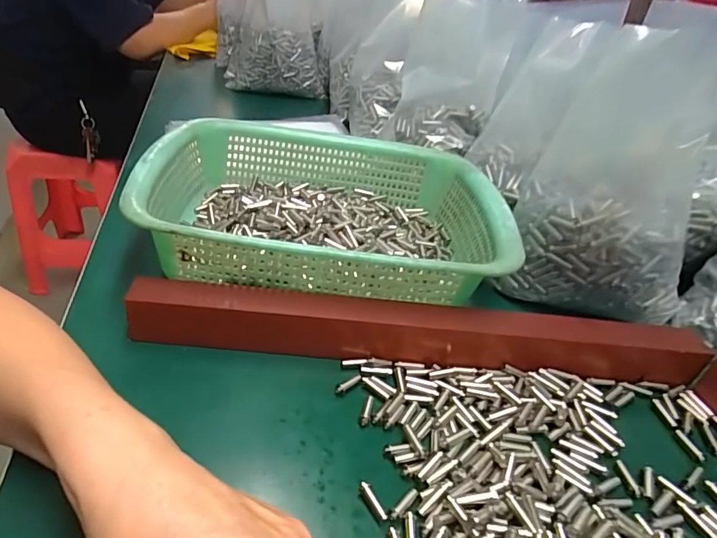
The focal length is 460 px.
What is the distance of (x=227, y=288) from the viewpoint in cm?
31.7

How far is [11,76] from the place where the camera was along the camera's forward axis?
1037mm

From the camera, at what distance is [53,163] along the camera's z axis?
1.18 m

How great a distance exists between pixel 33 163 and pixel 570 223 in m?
1.35

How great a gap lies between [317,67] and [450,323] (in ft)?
2.16

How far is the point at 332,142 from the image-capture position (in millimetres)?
478

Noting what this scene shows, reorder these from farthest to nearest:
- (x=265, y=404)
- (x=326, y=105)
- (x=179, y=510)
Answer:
(x=326, y=105)
(x=265, y=404)
(x=179, y=510)

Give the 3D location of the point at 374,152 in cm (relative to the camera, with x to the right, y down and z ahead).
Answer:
(1.4, -12.1, 48.6)

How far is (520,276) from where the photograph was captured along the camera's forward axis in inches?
16.03

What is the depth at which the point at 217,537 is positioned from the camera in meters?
0.16

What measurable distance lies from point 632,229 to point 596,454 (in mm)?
163

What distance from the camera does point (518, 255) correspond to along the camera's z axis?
0.34 meters

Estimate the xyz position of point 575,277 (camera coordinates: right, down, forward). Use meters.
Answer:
(0.166, 0.006, 0.384)

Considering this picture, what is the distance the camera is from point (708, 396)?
350mm

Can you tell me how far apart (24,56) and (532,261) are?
4.012 ft

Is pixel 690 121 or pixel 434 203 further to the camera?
pixel 434 203

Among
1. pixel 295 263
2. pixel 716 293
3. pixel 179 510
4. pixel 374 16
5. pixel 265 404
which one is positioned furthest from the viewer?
pixel 374 16

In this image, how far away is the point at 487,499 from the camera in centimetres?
25.1

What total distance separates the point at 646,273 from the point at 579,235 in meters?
0.06

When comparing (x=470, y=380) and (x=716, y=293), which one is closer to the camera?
(x=470, y=380)

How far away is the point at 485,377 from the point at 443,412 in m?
0.04

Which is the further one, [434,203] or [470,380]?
[434,203]

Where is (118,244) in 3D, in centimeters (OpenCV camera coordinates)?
(-19.6, -1.9, 35.6)
